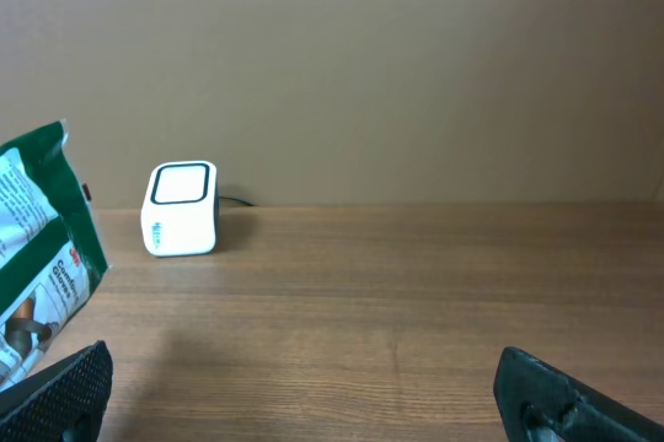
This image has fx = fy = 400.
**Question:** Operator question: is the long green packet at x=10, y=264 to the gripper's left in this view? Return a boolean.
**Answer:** True

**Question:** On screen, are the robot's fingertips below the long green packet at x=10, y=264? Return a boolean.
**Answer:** True.

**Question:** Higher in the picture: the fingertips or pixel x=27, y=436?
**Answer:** The fingertips.

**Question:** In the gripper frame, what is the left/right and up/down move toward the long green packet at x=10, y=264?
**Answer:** 169 millimetres to the left, 47 millimetres down.

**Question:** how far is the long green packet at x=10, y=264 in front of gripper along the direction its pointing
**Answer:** 123 millimetres.

